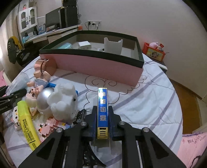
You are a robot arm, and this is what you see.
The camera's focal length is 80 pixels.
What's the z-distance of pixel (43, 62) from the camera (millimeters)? About 147 mm.
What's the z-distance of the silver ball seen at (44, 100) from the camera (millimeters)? About 88 mm.
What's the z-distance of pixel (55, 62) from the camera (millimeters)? About 175 mm.
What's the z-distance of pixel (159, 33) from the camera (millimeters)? About 750 mm.
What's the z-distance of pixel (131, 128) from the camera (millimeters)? About 67 mm.
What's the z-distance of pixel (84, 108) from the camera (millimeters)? About 123 mm.
